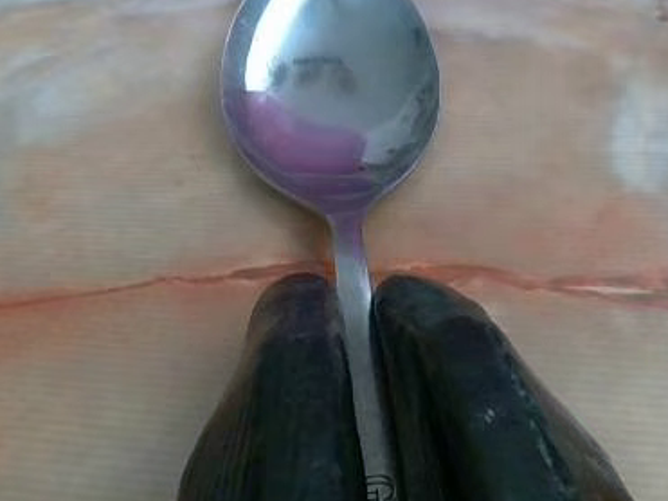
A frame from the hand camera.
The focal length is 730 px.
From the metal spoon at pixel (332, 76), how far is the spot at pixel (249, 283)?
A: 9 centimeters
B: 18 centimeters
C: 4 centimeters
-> C
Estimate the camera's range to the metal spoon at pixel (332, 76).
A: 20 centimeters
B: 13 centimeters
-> B
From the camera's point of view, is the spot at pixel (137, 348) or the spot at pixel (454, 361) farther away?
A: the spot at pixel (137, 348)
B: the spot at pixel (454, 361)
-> A
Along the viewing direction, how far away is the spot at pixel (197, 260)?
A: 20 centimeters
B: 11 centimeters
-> B
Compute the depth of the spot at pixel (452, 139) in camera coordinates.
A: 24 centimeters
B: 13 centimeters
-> B
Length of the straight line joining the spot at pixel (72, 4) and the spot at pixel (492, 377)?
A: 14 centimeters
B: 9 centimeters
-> A
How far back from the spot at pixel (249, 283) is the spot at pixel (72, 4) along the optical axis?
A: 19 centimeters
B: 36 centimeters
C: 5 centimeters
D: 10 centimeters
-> C
